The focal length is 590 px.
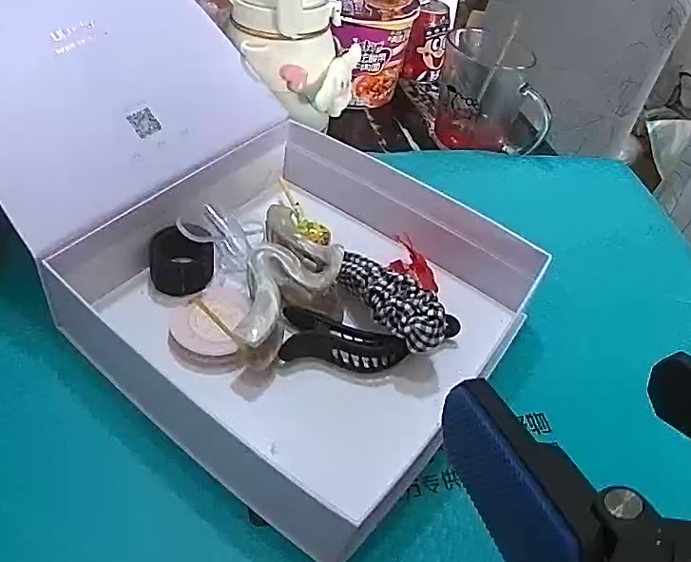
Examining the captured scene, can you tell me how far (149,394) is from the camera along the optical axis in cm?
28.2

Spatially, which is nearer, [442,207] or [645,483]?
[645,483]

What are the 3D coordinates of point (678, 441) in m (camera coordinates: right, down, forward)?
(0.228, 0.110, 0.336)

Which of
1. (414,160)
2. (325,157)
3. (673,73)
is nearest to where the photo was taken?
(325,157)

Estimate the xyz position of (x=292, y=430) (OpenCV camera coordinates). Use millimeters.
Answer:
(-26, 81, 310)

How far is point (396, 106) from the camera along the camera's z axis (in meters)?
0.602

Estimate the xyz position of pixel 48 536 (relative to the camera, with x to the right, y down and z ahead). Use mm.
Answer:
(-136, 131, 241)

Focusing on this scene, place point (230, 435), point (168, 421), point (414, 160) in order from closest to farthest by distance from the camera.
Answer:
point (230, 435), point (168, 421), point (414, 160)

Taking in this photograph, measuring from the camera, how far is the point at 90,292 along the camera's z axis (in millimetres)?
335

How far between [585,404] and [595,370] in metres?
0.031

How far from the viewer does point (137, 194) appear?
0.335 m

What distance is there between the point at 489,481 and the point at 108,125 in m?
0.323

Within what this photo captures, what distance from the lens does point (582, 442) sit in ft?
1.085

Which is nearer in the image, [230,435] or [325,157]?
[230,435]

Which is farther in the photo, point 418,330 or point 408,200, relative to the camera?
point 408,200

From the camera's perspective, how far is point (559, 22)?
0.830 meters

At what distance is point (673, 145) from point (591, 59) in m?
1.092

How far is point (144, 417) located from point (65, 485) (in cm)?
5.9

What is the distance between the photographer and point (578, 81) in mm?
797

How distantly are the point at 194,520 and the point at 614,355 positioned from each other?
29.4 centimetres

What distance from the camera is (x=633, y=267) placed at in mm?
442

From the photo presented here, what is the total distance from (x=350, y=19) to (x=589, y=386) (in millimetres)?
376

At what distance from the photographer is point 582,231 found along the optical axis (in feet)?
1.518
